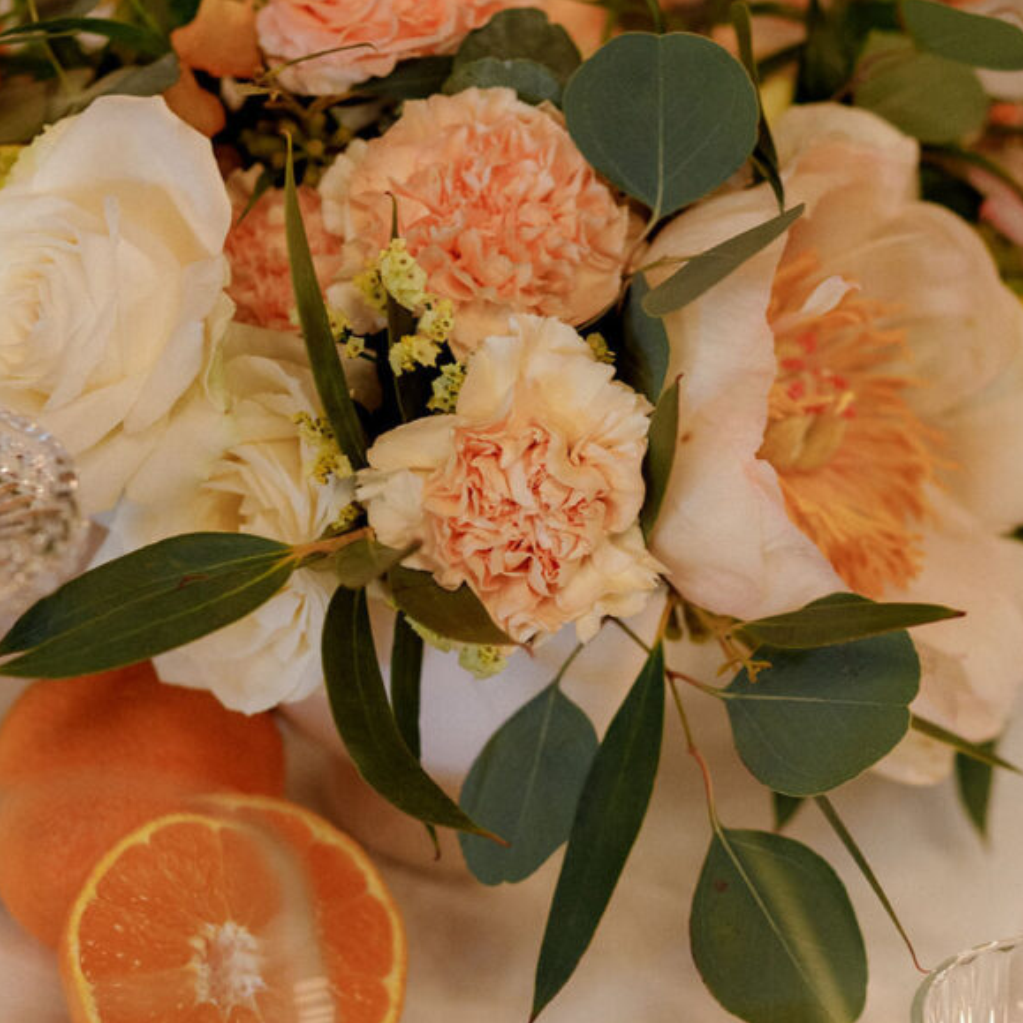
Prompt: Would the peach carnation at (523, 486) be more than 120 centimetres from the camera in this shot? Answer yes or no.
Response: No.

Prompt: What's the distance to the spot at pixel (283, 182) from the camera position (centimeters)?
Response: Roughly 61.0 centimetres.

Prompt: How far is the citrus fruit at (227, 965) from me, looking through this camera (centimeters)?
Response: Roughly 56.8 centimetres.

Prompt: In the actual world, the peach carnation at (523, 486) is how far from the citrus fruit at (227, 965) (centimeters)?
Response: Roughly 12.2 centimetres.

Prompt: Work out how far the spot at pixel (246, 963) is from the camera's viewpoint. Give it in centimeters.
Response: Roughly 56.9 centimetres.

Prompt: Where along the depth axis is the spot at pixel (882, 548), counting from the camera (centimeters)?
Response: Roughly 61.9 centimetres.

